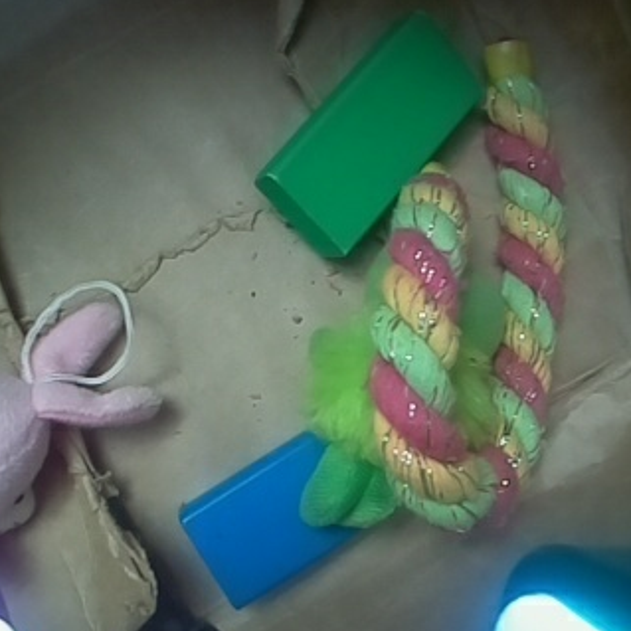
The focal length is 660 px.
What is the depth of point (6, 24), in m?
0.176
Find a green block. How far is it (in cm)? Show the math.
Location: (392, 111)
Edge pixels: (294, 224), (452, 49)
Size in the image = √((452 - 294)² + (224 - 49)²) = 236 px
True size ≈ 6.4 cm
Depth = focal length · true size / size in the image = 660 · 6.4 / 236 = 17.9 cm
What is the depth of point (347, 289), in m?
0.191
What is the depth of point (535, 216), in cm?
17.6
